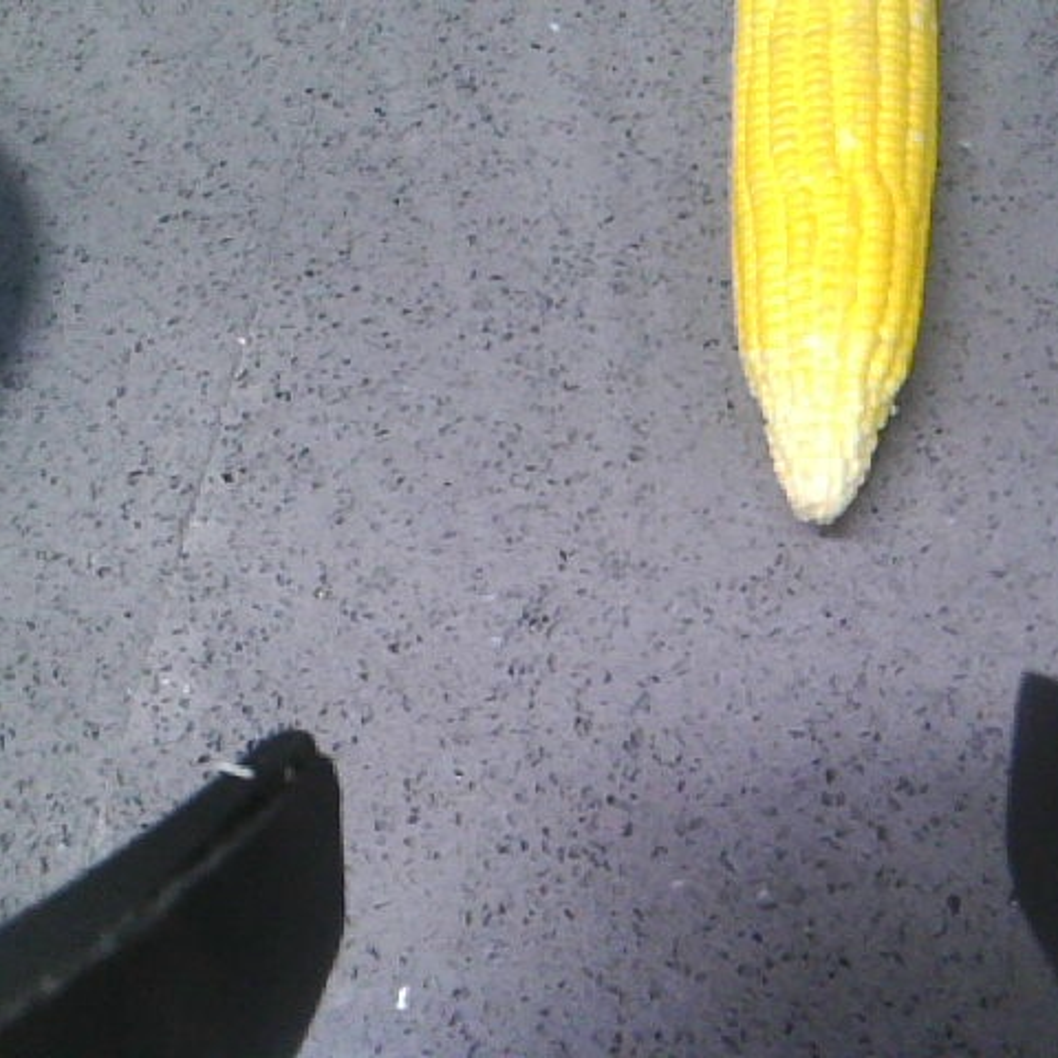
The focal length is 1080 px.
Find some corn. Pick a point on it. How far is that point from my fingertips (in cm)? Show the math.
Where the fingertips would meet: pixel (689, 801), depth: about 11.7 cm
Corn: pixel (836, 76), depth: about 24.9 cm
Ahead = object depth - fingertip depth = 24.9 - 11.7 = 13.2 cm
Right of the fingertips: about 3.7 cm
Down from the fingertips: about -12.9 cm
Distance = sqrt(ahead^2 + right^2 + down^2) = sqrt(13.2^2 + 3.7^2 + (-12.9)^2) = 18.8 cm
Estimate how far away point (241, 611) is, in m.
0.244
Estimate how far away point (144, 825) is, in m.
0.224
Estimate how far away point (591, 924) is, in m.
0.214
